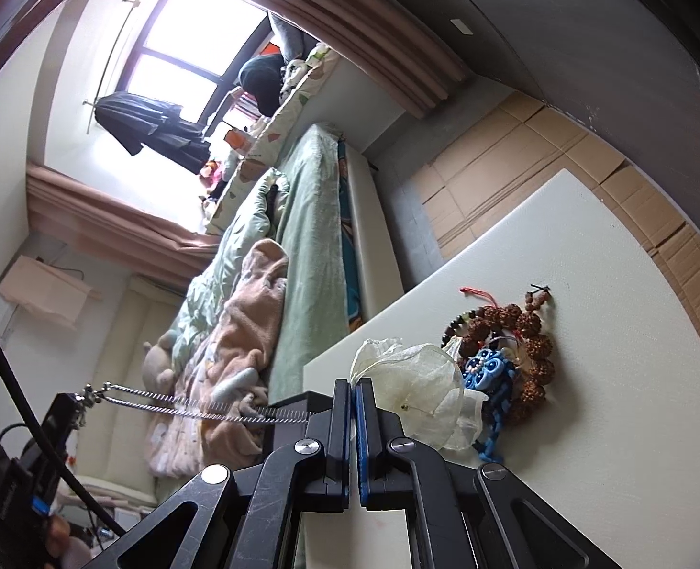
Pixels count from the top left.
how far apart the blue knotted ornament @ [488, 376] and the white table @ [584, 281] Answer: ~10.5 centimetres
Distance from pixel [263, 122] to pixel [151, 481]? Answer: ~268.0 centimetres
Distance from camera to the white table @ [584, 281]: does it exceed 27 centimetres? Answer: No
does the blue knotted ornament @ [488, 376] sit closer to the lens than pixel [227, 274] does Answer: Yes
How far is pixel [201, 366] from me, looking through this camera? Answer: ~68.8 centimetres
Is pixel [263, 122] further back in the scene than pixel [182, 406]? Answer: Yes
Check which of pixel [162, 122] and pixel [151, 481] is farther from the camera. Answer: Pixel [162, 122]
